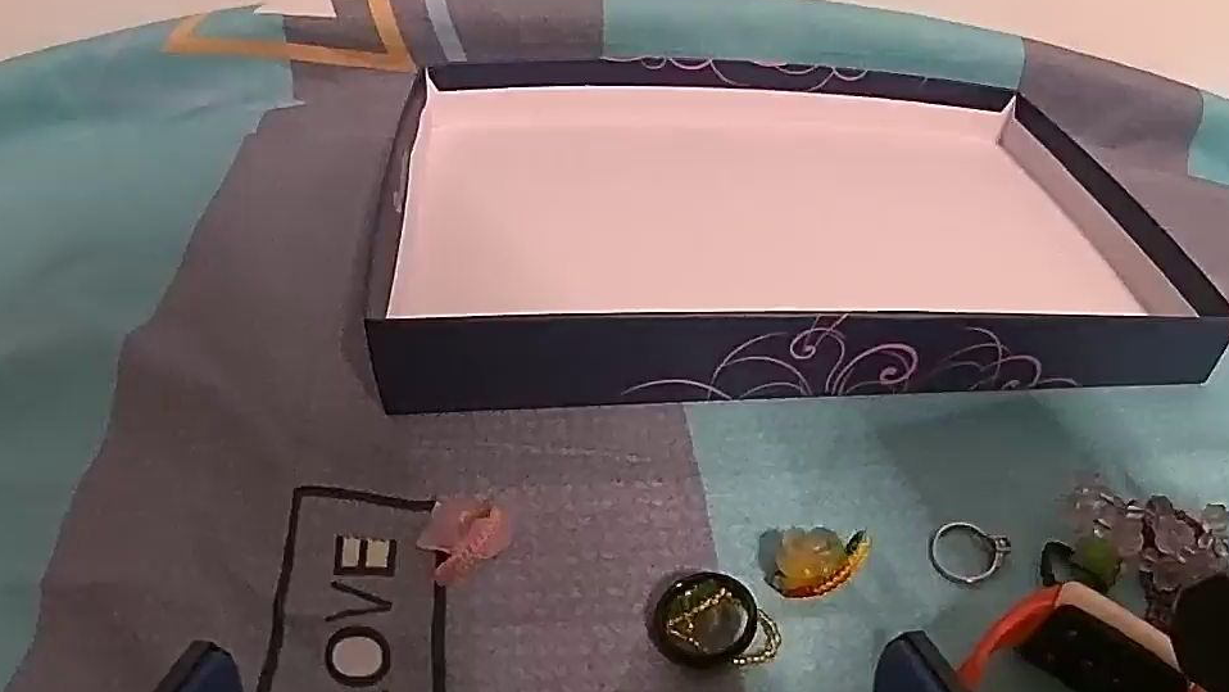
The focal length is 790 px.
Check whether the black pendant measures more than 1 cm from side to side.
Yes

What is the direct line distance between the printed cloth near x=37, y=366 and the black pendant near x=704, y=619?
22.1 cm

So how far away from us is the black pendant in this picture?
16.3 cm

